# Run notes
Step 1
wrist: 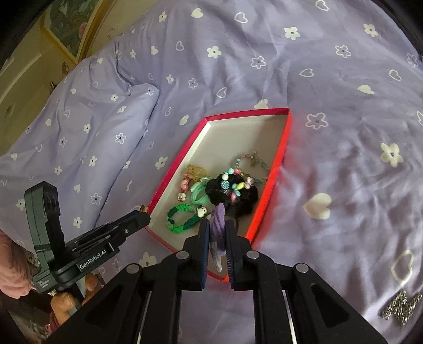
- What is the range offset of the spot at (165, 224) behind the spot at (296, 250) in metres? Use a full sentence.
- Relative to the spot at (296, 250), the spot at (165, 224) is further back by 0.140 m.
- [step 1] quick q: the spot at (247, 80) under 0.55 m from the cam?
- yes
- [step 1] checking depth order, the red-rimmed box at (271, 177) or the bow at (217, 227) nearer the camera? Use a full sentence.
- Between the red-rimmed box at (271, 177) and the bow at (217, 227), the lens is nearest to the bow.
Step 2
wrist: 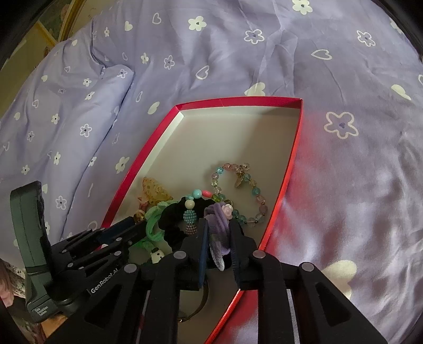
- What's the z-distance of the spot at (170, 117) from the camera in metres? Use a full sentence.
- The image puts the spot at (170, 117) at a depth of 0.259 m.
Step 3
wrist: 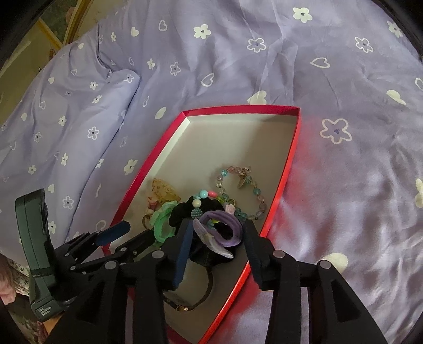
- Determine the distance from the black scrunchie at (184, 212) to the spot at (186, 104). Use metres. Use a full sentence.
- The actual distance between the black scrunchie at (184, 212) and the spot at (186, 104) is close to 0.262 m.
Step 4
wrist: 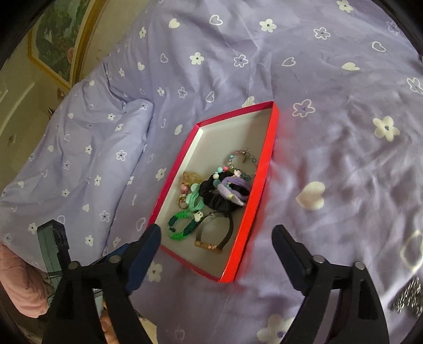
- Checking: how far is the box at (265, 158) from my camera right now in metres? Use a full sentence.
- The box at (265, 158) lies at roughly 0.209 m from the camera.
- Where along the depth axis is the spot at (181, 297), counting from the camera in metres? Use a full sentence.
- Seen from the camera, the spot at (181, 297) lies at a depth of 0.187 m.
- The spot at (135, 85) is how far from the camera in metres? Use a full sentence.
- The spot at (135, 85) sits 0.579 m from the camera.
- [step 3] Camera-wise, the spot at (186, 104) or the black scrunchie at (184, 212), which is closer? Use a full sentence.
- Out of the spot at (186, 104) and the black scrunchie at (184, 212), closest to the camera is the black scrunchie at (184, 212).
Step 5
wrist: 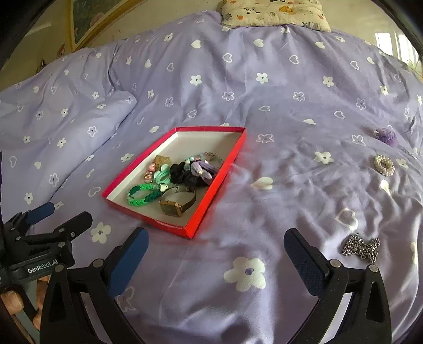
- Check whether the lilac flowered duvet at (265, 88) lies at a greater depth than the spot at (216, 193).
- yes
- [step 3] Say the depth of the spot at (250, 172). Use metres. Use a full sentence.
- The distance from the camera to the spot at (250, 172) is 0.183 m.
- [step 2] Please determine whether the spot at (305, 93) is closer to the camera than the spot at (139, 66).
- yes
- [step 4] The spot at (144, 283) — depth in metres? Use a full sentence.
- The z-distance from the camera to the spot at (144, 283) is 0.251 m.
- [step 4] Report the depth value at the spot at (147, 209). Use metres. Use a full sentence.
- The camera is separated from the spot at (147, 209) by 0.382 m.
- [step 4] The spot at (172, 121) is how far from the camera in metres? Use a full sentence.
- The spot at (172, 121) sits 0.535 m from the camera.
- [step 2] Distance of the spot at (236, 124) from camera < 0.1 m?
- no
